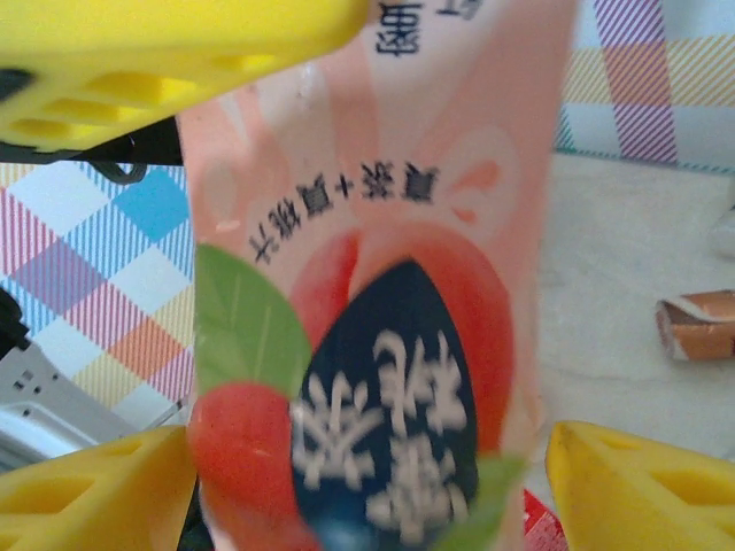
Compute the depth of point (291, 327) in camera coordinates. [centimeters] 6.8
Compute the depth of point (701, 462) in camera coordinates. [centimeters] 7.1
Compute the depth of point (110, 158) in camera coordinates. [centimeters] 10.4
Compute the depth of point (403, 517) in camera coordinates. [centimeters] 6.7
